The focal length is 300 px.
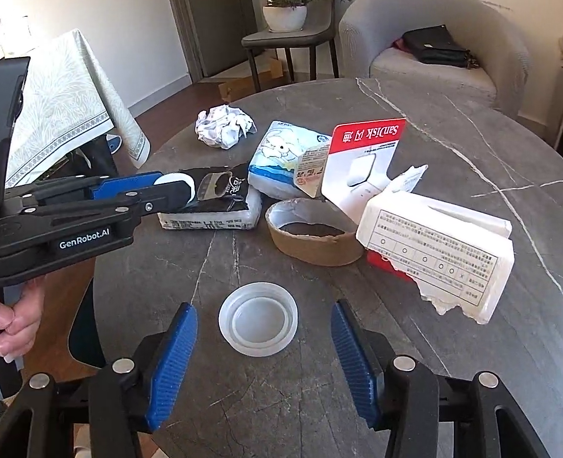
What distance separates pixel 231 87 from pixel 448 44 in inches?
52.42

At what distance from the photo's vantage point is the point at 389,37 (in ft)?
3.563

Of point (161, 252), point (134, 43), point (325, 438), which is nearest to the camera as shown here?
point (325, 438)

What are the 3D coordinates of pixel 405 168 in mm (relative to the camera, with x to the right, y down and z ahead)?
(106, -50, 236)

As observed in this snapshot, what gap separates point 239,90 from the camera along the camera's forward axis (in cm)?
170.0

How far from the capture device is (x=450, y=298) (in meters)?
0.115

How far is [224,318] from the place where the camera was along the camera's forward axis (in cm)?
15.1

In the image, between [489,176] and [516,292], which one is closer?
[516,292]

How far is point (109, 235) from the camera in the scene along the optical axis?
0.129 metres

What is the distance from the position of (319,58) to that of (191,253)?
1804 millimetres

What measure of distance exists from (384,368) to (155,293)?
0.489ft

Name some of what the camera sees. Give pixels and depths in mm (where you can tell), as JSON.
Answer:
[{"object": "cloth-covered table", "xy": [68, 103], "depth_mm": 531}, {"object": "clear plastic lid", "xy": [259, 324]}]

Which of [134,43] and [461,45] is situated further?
[134,43]

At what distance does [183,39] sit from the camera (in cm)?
200.4

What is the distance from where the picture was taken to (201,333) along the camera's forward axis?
0.155 metres

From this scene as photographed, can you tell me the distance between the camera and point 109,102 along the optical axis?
61.0cm

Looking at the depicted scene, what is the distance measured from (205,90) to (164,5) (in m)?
0.824

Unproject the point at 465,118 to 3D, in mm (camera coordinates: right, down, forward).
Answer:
(223, -131, 295)
